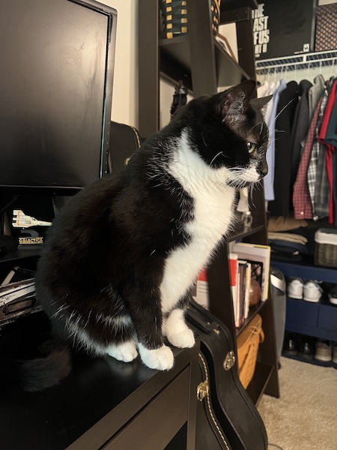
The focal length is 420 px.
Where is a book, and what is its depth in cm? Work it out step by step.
Pixel: (241, 292)
Opposite edges: (240, 325), (242, 259)
Size in the image = √((242 - 240)² + (325 - 259)²) = 66 px
Physical size ≈ 24.0 cm
Distance from the camera = focal length × physical size / size in the image = 420 × 24.0 / 66 = 152.7 cm
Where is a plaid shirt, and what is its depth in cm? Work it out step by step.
Pixel: (319, 172)
Opposite edges: (316, 218), (325, 92)
Size in the image = √((325 - 316)² + (218 - 92)²) = 126 px
Physical size ≈ 61.3 cm
Distance from the camera = focal length × physical size / size in the image = 420 × 61.3 / 126 = 204.3 cm
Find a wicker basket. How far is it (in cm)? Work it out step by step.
Pixel: (249, 349)
Opposite edges: (243, 385), (256, 314)
Size in the image = √((256 - 243)² + (385 - 314)²) = 72 px
Physical size ≈ 27.9 cm
Distance from the camera = focal length × physical size / size in the image = 420 × 27.9 / 72 = 162.8 cm
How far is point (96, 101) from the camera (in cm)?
113.3
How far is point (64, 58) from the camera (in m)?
1.06
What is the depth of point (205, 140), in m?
0.98
